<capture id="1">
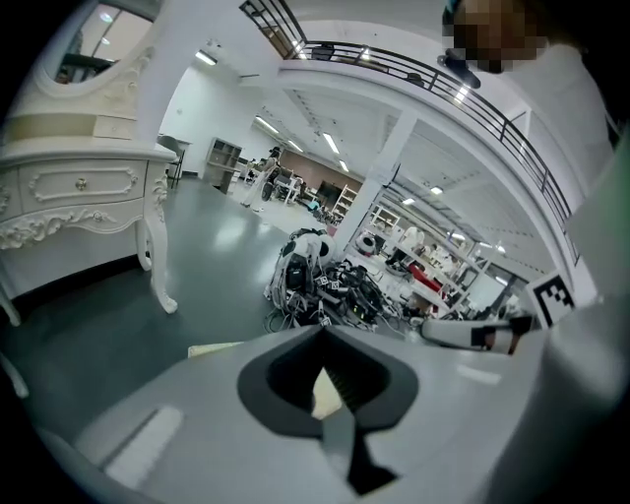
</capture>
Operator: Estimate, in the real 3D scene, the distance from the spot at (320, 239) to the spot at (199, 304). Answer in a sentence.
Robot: Between the spot at (320, 239) and the spot at (199, 304), the distance is 4.1 ft.
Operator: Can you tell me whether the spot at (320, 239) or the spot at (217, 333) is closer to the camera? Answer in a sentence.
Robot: Of the spot at (320, 239) and the spot at (217, 333), the shallower in depth is the spot at (217, 333).
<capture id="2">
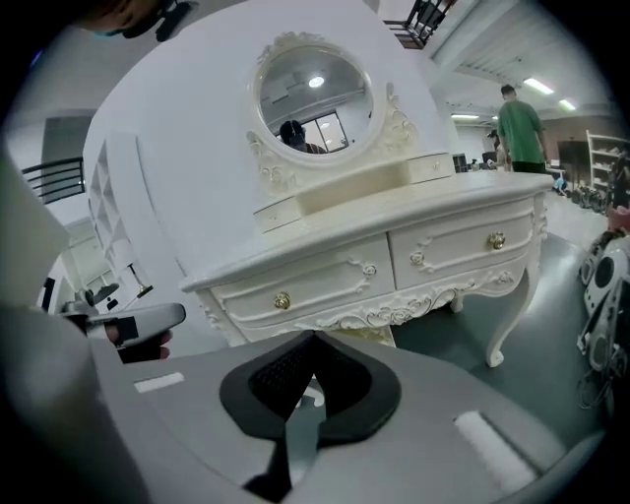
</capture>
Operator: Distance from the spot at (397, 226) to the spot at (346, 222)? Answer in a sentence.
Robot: A straight line from the spot at (346, 222) to the spot at (397, 226) would be 0.2 ft long.
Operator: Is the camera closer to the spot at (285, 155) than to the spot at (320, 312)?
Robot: no
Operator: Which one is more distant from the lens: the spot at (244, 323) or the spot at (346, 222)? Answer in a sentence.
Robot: Out of the spot at (244, 323) and the spot at (346, 222), the one further from the camera is the spot at (244, 323).
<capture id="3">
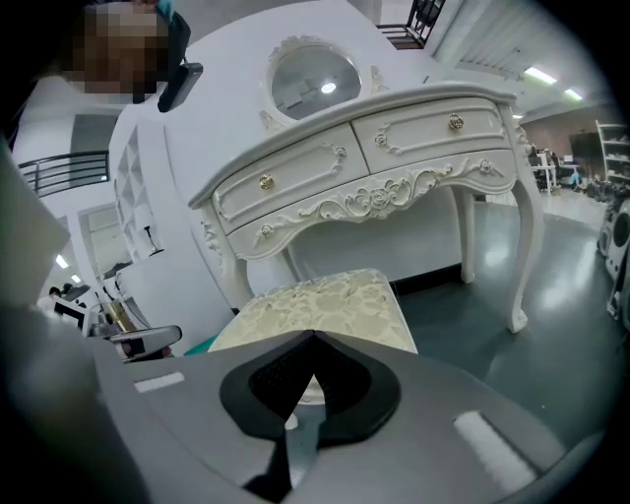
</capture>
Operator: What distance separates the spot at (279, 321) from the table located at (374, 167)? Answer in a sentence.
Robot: Measured in 3D, the distance from the spot at (279, 321) to the table located at (374, 167) is 1.1 ft.
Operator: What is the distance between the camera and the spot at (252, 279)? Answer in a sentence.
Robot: The spot at (252, 279) has a depth from the camera of 3.1 ft.
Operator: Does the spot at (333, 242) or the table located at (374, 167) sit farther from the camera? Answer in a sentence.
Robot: As for the spot at (333, 242) and the table located at (374, 167), the farther away is the spot at (333, 242).
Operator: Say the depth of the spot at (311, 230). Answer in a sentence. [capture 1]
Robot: Measured from the camera, the spot at (311, 230) is 5.1 ft away.
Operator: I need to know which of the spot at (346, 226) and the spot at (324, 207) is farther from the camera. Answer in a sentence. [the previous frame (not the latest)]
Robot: Ranking the spot at (346, 226) and the spot at (324, 207) by depth, the farther comes out as the spot at (324, 207).
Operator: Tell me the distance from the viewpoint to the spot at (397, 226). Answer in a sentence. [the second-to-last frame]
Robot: The depth of the spot at (397, 226) is 0.6 ft.
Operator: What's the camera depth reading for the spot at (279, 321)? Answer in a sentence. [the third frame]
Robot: The distance from the camera to the spot at (279, 321) is 0.8 ft.
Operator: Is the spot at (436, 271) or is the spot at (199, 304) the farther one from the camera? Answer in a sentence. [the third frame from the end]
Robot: Between the spot at (199, 304) and the spot at (436, 271), the one that lies farther from the camera is the spot at (436, 271).
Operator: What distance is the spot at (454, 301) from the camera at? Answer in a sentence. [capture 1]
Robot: The spot at (454, 301) sits 7.1 ft from the camera.
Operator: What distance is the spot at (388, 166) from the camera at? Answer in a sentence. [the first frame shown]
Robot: The spot at (388, 166) has a depth from the camera of 5.2 ft.
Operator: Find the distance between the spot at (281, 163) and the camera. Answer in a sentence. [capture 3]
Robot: Measured from the camera, the spot at (281, 163) is 0.9 ft away.
